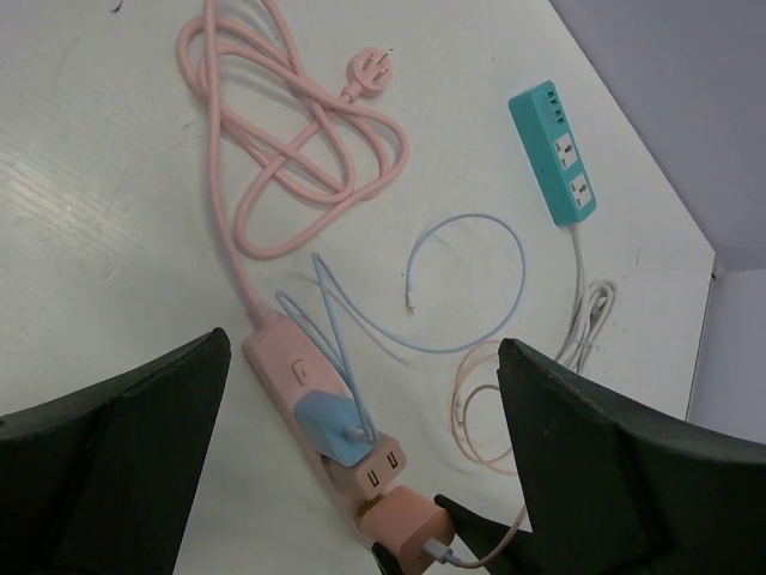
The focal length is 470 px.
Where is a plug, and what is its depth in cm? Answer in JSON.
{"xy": [371, 71], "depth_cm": 38.9}
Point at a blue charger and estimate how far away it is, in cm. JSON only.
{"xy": [539, 113], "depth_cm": 49.7}
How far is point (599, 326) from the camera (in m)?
0.55
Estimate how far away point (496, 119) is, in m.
0.50
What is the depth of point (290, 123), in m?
0.36
